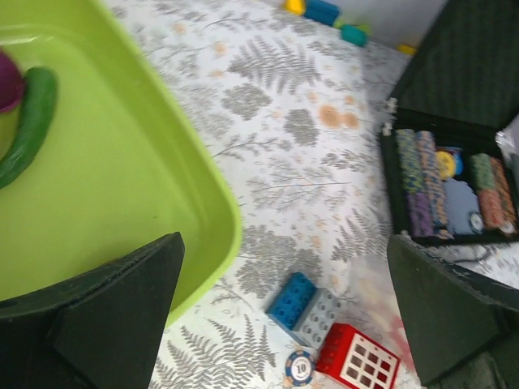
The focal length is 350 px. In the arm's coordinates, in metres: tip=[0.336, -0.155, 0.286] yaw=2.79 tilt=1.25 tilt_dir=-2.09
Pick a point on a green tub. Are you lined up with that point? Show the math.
Green tub: pixel (121, 184)
Where the gripper would land if it went straight down: (170, 287)
Offset right in the image ≈ -0.066 m
Offset up in the image ≈ 0.107 m
Image right, in the arm's axes = (cos(yaw), sin(yaw)) = (cos(2.79), sin(2.79)) = (-0.939, 0.344)
Image up, in the arm's axes = (-sin(yaw), cos(yaw)) = (-0.344, -0.939)
Move = offset right × image right + offset up × image up = -0.066 × (-0.939, 0.344) + 0.107 × (-0.344, -0.939) = (0.025, -0.123) m
Goal = tip + move = (0.336, -0.155) + (0.025, -0.123) = (0.361, -0.278) m
Length of the move = √(0.025² + (-0.123)²) = 0.126 m
Lined up (within 0.02 m)? 0.126 ≥ 0.02, so no
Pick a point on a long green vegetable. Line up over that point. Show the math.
Long green vegetable: pixel (37, 109)
Where the gripper would land if it went straight down: (170, 287)
Offset right in the image ≈ -0.151 m
Offset up in the image ≈ 0.159 m
Image right, in the arm's axes = (cos(yaw), sin(yaw)) = (cos(2.79), sin(2.79)) = (-0.939, 0.344)
Image up, in the arm's axes = (-sin(yaw), cos(yaw)) = (-0.344, -0.939)
Move = offset right × image right + offset up × image up = -0.151 × (-0.939, 0.344) + 0.159 × (-0.344, -0.939) = (0.087, -0.201) m
Goal = tip + move = (0.336, -0.155) + (0.087, -0.201) = (0.423, -0.356) m
Length of the move = √(0.087² + (-0.201)²) = 0.219 m
Lined up already (within 0.02 m)? 0.219 ≥ 0.02, so no
